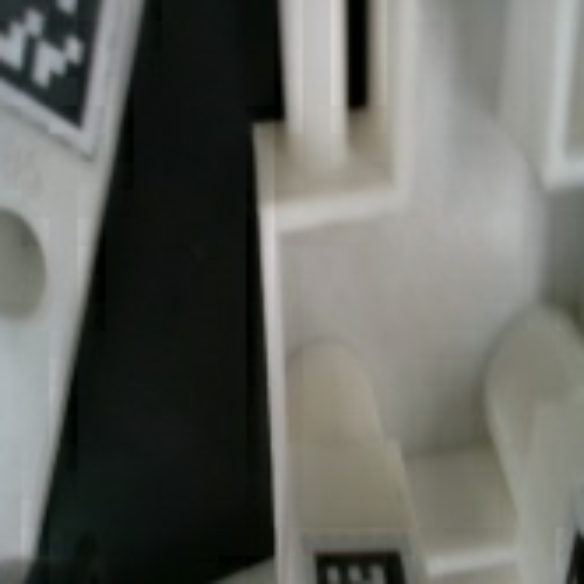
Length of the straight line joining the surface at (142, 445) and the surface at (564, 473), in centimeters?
Around 12.0 cm, point to point.

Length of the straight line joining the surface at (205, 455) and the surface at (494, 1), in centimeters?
Around 11.2 cm, point to point.

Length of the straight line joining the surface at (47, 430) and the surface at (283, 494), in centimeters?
Around 5.8 cm, point to point.

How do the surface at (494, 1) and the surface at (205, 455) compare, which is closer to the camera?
Going with the surface at (494, 1).

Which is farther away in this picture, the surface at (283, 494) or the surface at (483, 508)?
The surface at (483, 508) lies farther out.

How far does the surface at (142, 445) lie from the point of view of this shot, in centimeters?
Roughly 17.4 cm.

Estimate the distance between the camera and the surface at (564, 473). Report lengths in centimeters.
I'd say 13.7 cm.

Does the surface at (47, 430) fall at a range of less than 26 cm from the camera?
yes

